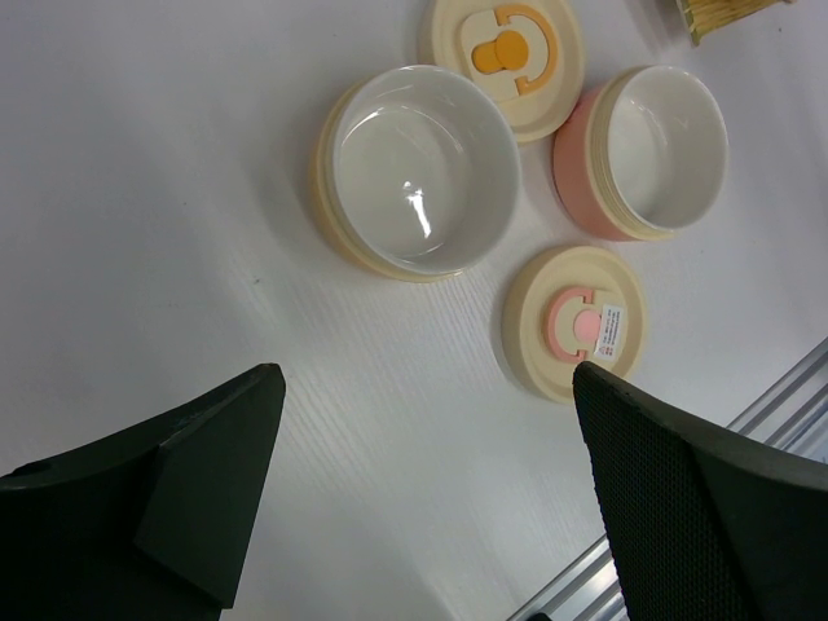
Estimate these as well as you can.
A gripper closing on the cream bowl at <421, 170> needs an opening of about 11.3 cm.
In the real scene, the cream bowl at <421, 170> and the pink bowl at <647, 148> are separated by 18.5 cm, point to point.
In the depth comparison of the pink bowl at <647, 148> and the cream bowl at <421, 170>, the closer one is the cream bowl.
